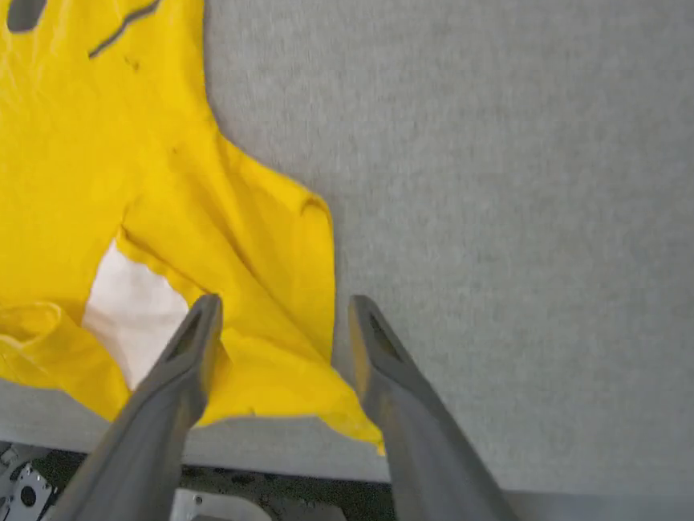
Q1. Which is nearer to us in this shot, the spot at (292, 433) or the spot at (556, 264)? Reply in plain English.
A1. For the spot at (292, 433) versus the spot at (556, 264), closer to the camera is the spot at (556, 264).

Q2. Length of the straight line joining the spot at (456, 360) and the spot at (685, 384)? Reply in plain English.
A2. As the crow flies, the spot at (456, 360) to the spot at (685, 384) is 7.4 cm.

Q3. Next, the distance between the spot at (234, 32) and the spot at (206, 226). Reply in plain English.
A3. Taking depth into account, the spot at (234, 32) and the spot at (206, 226) are 9.8 cm apart.

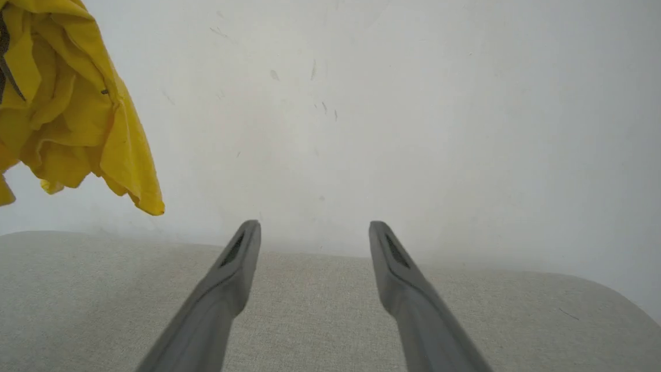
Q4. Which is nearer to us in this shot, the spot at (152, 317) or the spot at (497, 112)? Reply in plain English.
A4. For the spot at (152, 317) versus the spot at (497, 112), closer to the camera is the spot at (152, 317).

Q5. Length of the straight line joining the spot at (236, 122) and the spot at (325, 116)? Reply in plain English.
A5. As the crow flies, the spot at (236, 122) to the spot at (325, 116) is 15.8 cm.

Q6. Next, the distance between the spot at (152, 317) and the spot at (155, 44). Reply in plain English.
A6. Taking depth into account, the spot at (152, 317) and the spot at (155, 44) are 42.6 cm apart.

